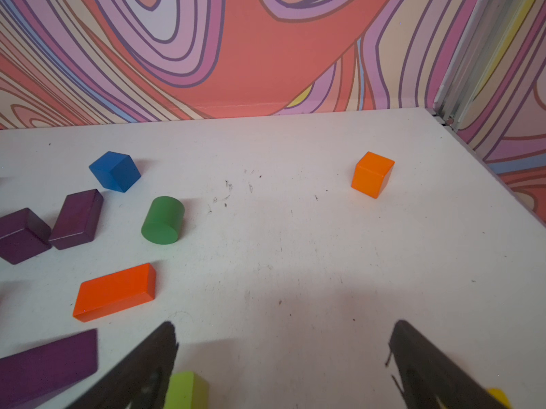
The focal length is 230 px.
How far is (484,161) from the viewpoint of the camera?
0.34m

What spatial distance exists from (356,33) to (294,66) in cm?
9.9

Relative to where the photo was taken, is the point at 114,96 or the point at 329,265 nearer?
the point at 329,265

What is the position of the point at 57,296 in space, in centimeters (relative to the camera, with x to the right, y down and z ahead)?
(-17.6, 7.1, 19.5)

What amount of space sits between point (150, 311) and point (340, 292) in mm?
148

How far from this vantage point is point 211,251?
0.699 feet

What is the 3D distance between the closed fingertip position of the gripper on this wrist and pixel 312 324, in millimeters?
80

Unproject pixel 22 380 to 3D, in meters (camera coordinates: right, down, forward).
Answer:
(-0.152, 0.100, 0.146)

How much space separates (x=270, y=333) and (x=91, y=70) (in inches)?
17.85

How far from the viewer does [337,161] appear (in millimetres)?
288

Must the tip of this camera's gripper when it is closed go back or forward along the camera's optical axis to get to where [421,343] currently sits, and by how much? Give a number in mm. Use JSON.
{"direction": "back", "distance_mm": 19}

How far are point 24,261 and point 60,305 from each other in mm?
72

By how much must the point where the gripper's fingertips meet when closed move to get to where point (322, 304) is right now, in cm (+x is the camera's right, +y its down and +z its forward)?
(3.3, 2.1, 7.9)

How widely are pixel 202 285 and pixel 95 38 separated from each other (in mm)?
385

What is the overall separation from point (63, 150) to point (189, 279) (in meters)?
0.30

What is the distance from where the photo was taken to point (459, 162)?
272 mm

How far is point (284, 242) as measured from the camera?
0.21 m

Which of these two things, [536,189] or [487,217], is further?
[536,189]

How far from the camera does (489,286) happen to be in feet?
0.57

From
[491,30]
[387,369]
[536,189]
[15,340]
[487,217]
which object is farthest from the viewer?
[491,30]

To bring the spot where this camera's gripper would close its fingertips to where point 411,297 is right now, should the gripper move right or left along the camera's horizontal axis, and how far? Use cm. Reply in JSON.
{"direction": "right", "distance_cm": 10.2}

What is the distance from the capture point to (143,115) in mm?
420

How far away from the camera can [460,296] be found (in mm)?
169

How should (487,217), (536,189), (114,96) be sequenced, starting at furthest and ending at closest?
(114,96), (536,189), (487,217)

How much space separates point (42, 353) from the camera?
0.16 metres

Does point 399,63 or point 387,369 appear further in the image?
point 399,63

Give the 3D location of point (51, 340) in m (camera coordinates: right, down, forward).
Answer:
(-0.161, 0.092, 0.173)
